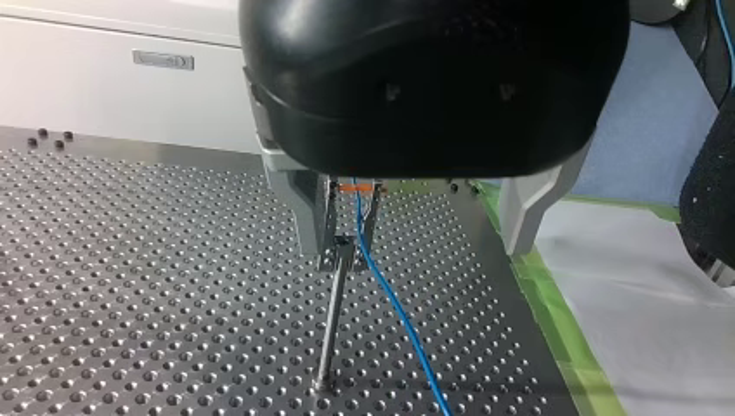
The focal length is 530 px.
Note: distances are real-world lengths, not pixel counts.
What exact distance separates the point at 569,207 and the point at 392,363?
1.455 feet

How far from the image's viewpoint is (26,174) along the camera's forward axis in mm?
569

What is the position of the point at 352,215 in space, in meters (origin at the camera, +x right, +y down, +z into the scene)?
(-0.024, -0.010, 0.612)

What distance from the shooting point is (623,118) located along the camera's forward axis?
97.7 cm

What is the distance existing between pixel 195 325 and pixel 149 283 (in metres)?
0.07

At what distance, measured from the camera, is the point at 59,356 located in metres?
0.37

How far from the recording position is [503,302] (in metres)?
0.51

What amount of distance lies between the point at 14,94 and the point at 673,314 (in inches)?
47.02

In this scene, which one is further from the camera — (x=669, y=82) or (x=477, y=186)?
(x=669, y=82)

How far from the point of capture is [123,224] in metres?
0.52

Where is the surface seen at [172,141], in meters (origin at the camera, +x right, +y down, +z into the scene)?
(-0.432, -0.179, 1.135)

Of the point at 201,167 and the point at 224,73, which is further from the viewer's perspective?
the point at 224,73

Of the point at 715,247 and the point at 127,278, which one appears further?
the point at 715,247

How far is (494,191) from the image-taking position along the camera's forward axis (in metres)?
0.74

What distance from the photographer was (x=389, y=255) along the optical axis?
1.807ft

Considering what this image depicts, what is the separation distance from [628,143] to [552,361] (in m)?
0.64

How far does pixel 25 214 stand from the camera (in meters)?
0.51
